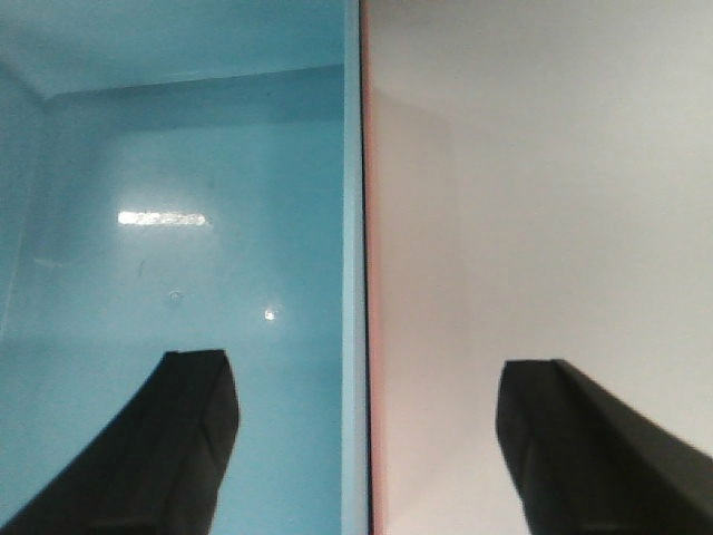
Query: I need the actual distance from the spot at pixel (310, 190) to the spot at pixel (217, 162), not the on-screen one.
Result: ~6.5 centimetres
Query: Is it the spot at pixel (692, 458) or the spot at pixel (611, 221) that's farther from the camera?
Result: the spot at pixel (611, 221)
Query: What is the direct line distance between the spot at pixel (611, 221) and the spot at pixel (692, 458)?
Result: ~27.8 centimetres
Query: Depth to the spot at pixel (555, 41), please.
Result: ~34.6 centimetres
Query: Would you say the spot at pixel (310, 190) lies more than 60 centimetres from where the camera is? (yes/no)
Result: no
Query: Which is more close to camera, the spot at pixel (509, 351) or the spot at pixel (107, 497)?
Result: the spot at pixel (107, 497)
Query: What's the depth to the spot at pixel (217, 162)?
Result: ~34.9 centimetres
